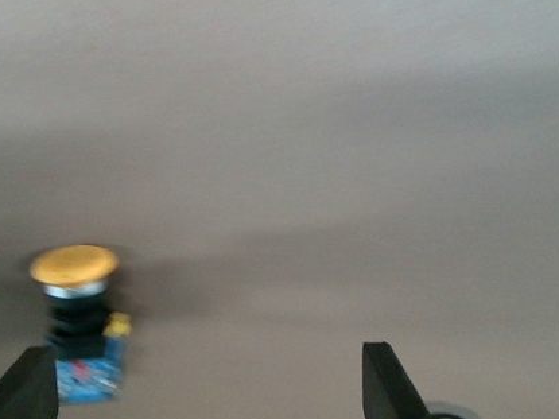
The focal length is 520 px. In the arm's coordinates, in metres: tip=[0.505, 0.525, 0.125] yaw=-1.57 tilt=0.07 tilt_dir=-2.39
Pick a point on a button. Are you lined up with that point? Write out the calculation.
Button: at (76, 319)
Where the gripper would land: (211, 229)
Error right in the picture ~ -0.072 m
Error up in the picture ~ -0.043 m
Picture right, in the arm's axes = (cos(yaw), sin(yaw)) = (cos(-1.57), sin(-1.57)) = (0.001, -1.000)
Picture up, in the arm's axes = (-sin(yaw), cos(yaw)) = (1.000, 0.001)
Move = error right * picture right + error up * picture up = -0.072 * (0.001, -1.000) + (-0.043) * (1.000, 0.001) = (-0.043, 0.072) m
Target = tip + move = (0.505, 0.525) + (-0.043, 0.072) = (0.462, 0.597) m
Distance to move = sqrt((-0.043)**2 + 0.072**2) = 0.084 m
Lined up (within 0.02 m)? 0.084 >= 0.02, so no
